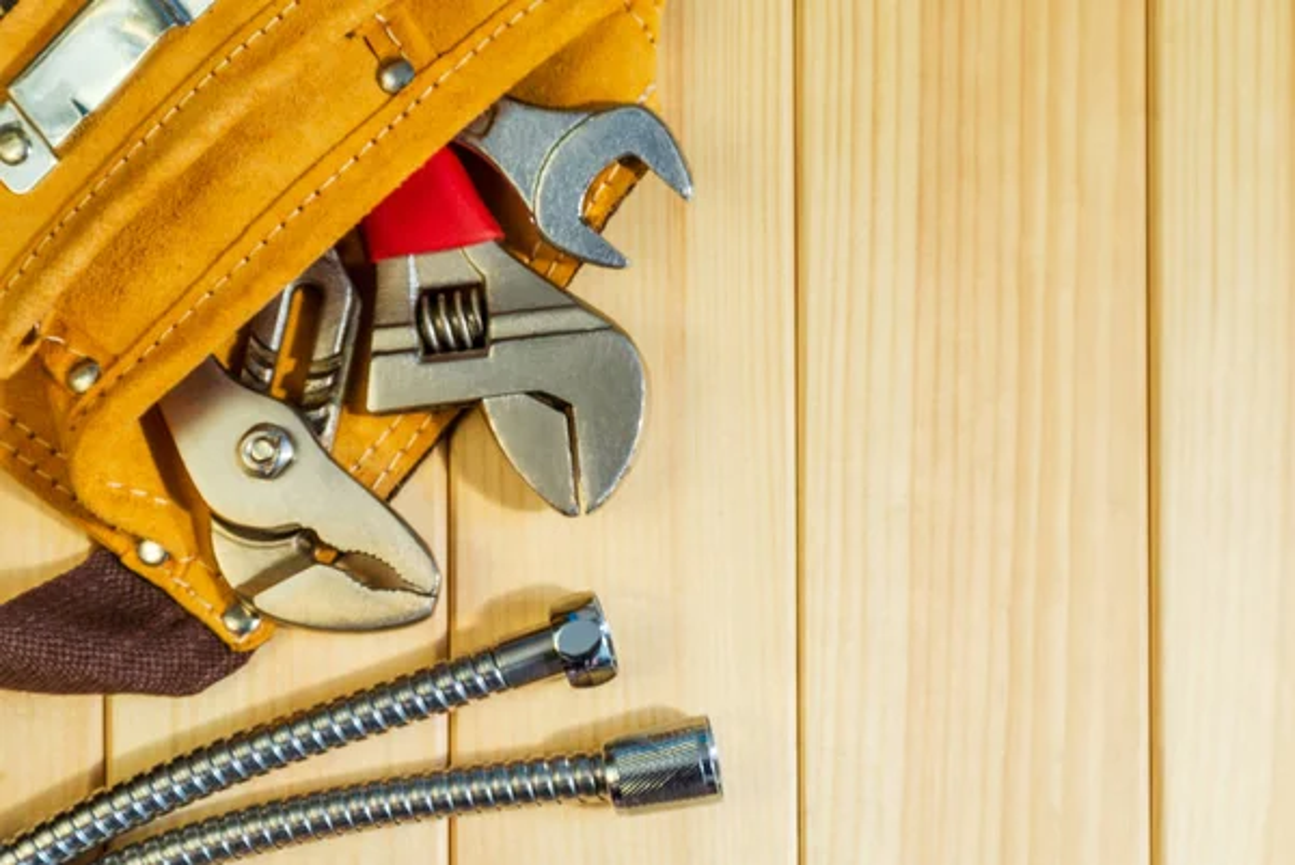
Question: Hey, how wide's the chrome hose nut at column 564, row 648 in cm?
Answer: 2.2cm

Question: Hey, how wide's the second adjustable wrench at column 501, row 346 in cm?
Answer: 6.0cm

Question: The chrome hose nut at column 564, row 648 — depth in cm?
Answer: 64.0cm

Question: How long is the chrome hose nut at column 564, row 648 in actual size in cm?
Answer: 3.2cm

Question: Compute the depth of the second adjustable wrench at column 501, row 346 in camera coordinates. Give it in cm.
Answer: 63.2cm

Question: What's the z-distance of the red tool handle at column 430, row 214 from the camera in cm?
Answer: 62.9cm

